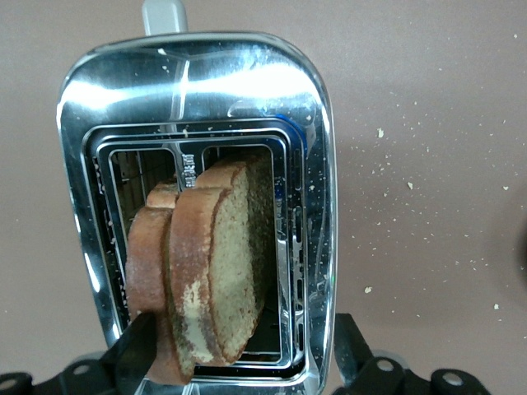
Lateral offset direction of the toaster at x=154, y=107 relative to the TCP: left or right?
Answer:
Left
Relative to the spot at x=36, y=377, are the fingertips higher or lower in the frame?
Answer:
Higher
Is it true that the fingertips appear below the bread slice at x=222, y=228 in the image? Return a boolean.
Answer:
True
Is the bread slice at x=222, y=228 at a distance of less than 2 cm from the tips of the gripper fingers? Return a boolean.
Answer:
False
